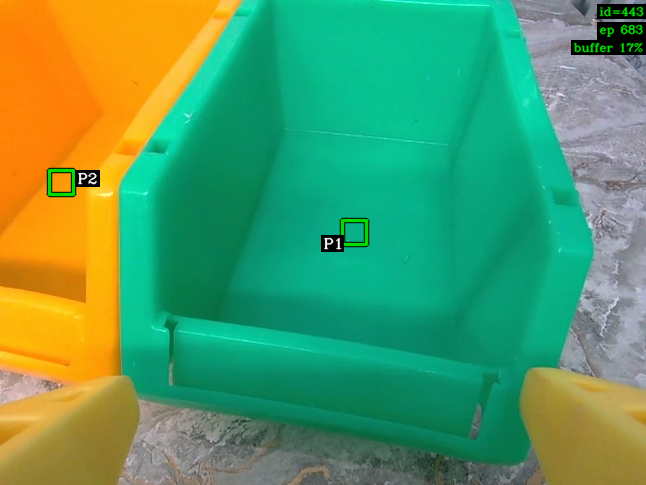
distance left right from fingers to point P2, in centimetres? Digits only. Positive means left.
+14.5

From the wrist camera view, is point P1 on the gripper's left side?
No.

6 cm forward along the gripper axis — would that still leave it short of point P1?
Yes.

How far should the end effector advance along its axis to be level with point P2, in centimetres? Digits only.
13.9

